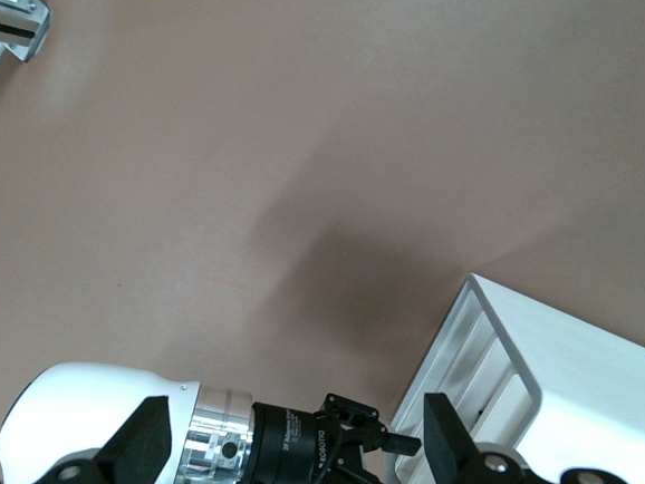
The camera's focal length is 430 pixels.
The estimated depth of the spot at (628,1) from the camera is 460 millimetres.
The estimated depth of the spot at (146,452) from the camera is 130 millimetres.
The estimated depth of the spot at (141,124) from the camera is 575 millimetres.
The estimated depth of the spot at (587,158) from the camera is 509 millimetres.
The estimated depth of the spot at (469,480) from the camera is 98 millimetres.
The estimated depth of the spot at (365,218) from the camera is 567 millimetres.
